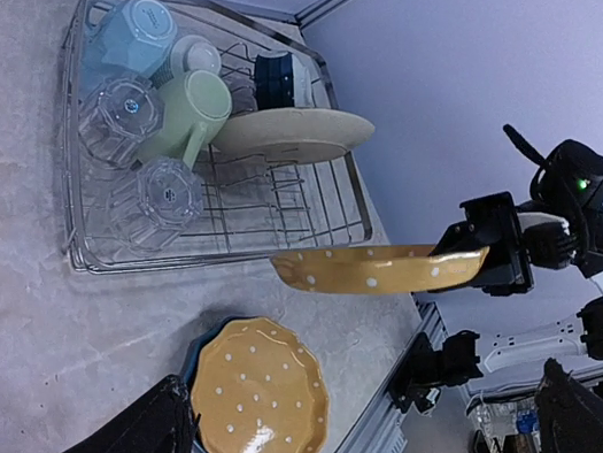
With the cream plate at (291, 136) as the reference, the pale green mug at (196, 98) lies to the left in the picture.
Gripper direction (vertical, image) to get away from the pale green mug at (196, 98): down.
